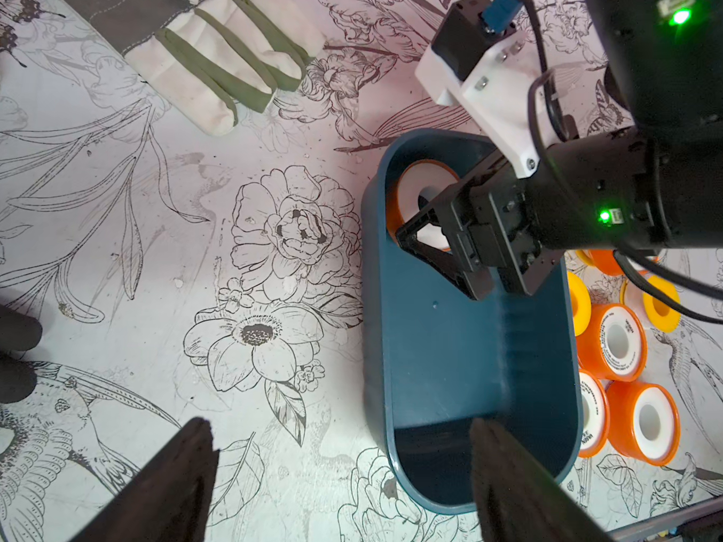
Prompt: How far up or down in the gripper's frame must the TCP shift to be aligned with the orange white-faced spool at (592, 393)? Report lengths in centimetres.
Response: Down 18.7 centimetres

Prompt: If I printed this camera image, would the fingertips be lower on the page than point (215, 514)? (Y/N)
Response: N

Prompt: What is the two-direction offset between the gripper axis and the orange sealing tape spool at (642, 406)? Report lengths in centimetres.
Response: Right 29.4 centimetres; down 21.3 centimetres

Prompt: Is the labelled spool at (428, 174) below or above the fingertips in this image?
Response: Above

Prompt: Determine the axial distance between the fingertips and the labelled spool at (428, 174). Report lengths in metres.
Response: Roughly 0.229 metres

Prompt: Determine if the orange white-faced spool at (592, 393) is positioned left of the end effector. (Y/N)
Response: N

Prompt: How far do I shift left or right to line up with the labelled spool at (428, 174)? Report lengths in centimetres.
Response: Right 6.9 centimetres

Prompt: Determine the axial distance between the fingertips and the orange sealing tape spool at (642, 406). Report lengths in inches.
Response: Roughly 7.2 inches

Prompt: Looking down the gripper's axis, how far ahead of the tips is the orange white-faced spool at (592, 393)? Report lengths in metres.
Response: Roughly 0.177 metres

